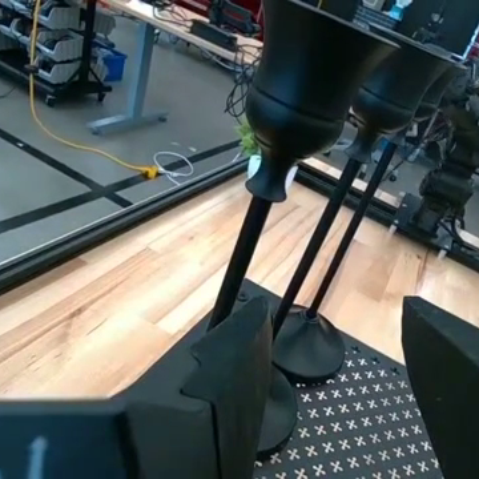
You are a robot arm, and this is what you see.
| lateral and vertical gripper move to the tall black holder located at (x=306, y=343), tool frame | left: 0.6 centimeters; down: 10.4 centimeters |
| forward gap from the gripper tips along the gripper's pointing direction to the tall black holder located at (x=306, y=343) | 14.8 centimeters |
